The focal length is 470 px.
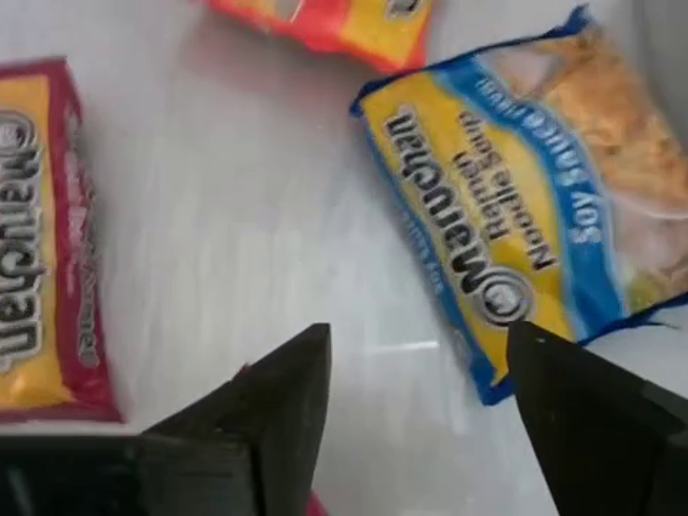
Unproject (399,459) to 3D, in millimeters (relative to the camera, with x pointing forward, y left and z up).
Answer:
(165, -20, -72)

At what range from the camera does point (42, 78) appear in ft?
0.62

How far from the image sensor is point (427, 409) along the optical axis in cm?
17.1

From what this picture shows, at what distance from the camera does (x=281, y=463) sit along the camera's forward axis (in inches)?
2.72

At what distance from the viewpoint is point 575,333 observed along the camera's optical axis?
150mm

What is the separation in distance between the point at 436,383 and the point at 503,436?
0.102ft

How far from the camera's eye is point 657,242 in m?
0.15

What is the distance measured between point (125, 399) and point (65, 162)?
0.296 feet

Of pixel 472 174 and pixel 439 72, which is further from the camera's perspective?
pixel 439 72

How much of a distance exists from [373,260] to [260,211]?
0.05 m

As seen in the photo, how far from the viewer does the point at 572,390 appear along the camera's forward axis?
2.94 inches

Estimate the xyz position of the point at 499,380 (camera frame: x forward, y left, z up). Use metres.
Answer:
(0.153, -0.052, -0.041)

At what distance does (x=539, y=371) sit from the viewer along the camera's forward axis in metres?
0.09

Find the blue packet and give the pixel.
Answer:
[559, 273]

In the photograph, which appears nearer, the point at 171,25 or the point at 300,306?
the point at 300,306

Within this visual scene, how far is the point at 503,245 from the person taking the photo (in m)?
0.16

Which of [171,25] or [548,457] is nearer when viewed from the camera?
[548,457]

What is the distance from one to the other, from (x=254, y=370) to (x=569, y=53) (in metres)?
0.18
